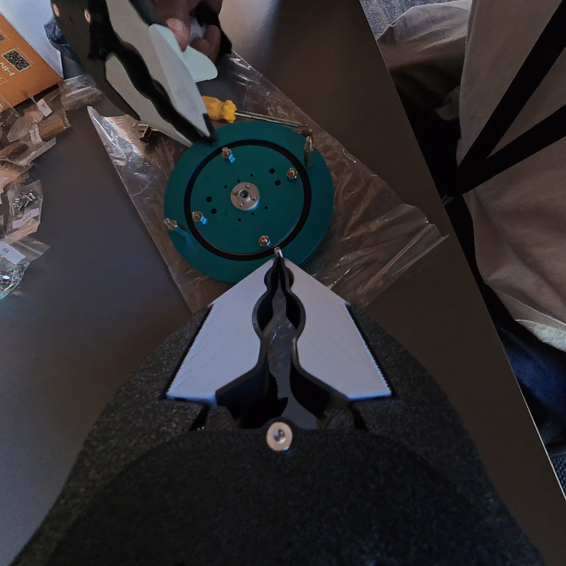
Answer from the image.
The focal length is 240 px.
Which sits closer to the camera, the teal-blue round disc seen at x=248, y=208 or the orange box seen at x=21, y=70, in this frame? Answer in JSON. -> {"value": "teal-blue round disc"}
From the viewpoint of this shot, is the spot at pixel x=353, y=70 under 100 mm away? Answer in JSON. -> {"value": false}
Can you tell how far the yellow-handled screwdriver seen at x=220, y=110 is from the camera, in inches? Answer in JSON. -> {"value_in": 8.8}
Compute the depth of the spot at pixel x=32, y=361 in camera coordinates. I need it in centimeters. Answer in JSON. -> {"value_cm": 18.5}
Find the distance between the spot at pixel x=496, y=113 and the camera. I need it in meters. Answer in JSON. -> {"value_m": 0.168}
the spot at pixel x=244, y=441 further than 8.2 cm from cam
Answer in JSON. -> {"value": false}
